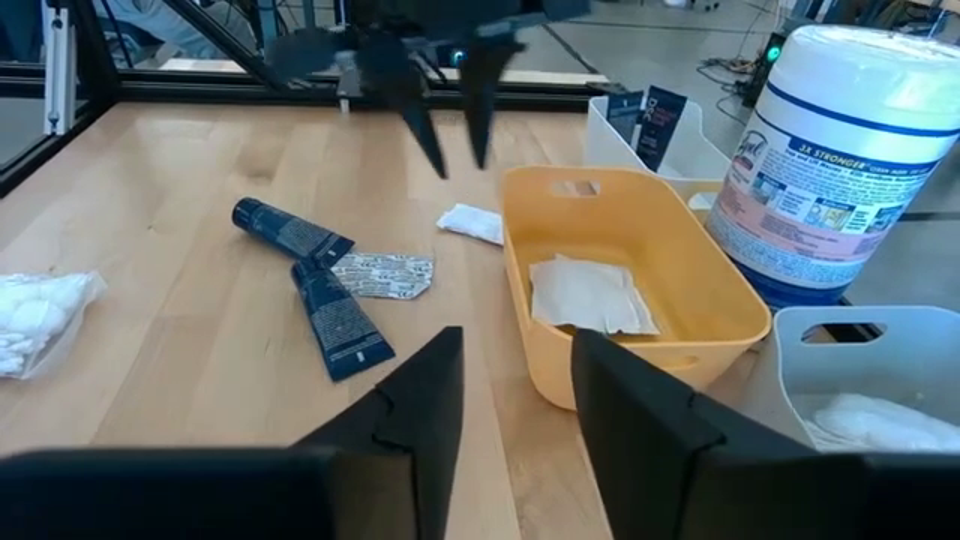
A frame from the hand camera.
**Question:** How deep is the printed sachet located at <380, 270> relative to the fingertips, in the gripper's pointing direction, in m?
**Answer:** 0.29 m

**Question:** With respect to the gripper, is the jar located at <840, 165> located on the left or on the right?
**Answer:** right

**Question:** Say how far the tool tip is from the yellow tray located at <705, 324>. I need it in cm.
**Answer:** 27 cm

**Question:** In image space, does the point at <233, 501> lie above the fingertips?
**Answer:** no

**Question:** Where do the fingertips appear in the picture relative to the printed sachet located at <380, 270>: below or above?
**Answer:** below

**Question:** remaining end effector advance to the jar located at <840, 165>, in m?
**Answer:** 0.19 m

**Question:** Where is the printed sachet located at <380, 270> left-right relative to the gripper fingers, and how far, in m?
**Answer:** left: 0.09 m

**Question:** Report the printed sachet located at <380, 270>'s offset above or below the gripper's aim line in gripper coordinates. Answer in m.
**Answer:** down: 0.09 m

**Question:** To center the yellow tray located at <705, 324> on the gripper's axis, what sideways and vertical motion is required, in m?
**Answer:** right: 0.15 m; down: 0.10 m

